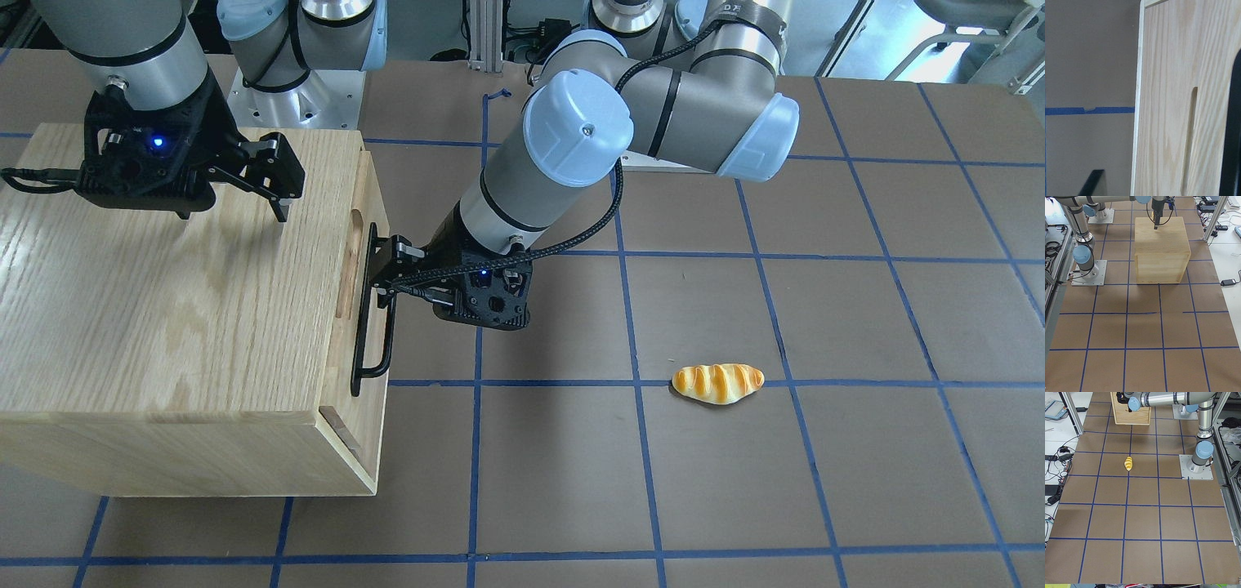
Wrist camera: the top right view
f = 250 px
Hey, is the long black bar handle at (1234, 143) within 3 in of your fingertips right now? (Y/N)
Y
